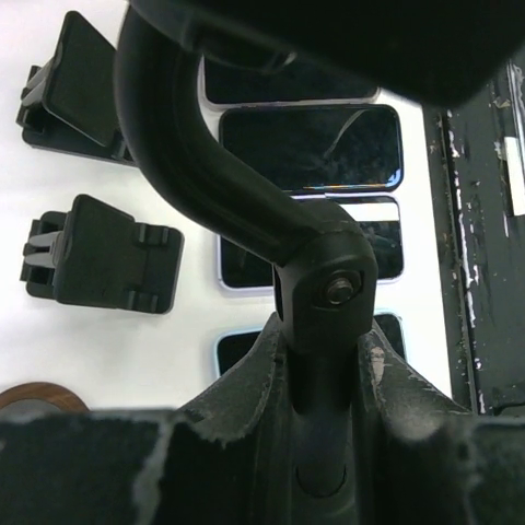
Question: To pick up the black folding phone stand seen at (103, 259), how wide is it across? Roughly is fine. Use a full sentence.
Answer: The real-world width of the black folding phone stand seen at (103, 259) is close to 68 millimetres.

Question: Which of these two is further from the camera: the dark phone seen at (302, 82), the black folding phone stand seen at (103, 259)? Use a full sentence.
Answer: Comparing the dark phone seen at (302, 82) with the black folding phone stand seen at (103, 259), the object at greater depth is the dark phone.

